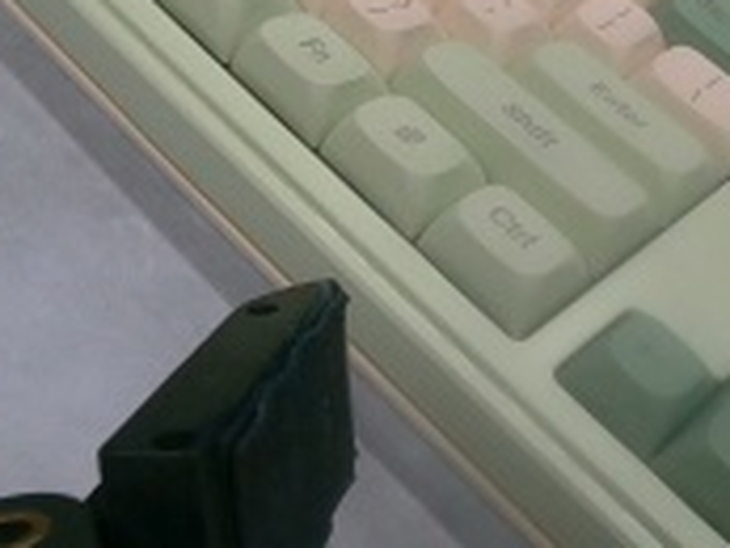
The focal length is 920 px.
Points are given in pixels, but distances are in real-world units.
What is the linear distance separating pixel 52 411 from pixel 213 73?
60mm

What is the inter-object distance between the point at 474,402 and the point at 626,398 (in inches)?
0.88

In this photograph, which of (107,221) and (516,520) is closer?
(516,520)

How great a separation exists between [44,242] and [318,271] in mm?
46

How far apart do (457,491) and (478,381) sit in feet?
0.071

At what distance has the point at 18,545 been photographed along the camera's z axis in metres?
0.072

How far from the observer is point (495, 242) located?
0.139 metres

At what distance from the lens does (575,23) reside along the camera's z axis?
17.6 cm

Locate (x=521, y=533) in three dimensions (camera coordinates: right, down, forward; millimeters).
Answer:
(24, 40, 138)

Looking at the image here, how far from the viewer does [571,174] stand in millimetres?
148

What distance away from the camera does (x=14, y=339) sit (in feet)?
0.499

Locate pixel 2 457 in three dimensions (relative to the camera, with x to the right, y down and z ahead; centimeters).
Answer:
(-4.9, 2.6, 14.0)

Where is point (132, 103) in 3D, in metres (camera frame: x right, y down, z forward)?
(-0.038, -0.029, 0.172)

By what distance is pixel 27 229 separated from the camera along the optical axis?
0.542 feet

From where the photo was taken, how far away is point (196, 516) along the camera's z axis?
6.9 cm

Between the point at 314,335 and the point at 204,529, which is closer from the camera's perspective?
the point at 204,529

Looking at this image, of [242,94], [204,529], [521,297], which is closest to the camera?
[204,529]

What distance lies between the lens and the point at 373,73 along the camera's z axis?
0.522 ft

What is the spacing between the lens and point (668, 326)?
0.140 meters

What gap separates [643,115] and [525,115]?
0.075ft

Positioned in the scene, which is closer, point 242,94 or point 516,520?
point 516,520

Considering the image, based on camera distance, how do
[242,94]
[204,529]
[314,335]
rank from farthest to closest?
1. [242,94]
2. [314,335]
3. [204,529]
